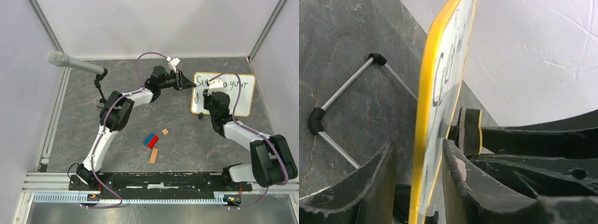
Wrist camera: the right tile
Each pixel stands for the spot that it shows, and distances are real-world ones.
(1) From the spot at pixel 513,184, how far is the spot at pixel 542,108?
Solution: About 46.2 cm
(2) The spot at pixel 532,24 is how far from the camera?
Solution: About 52.3 cm
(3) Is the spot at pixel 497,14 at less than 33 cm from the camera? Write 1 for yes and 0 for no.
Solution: 0
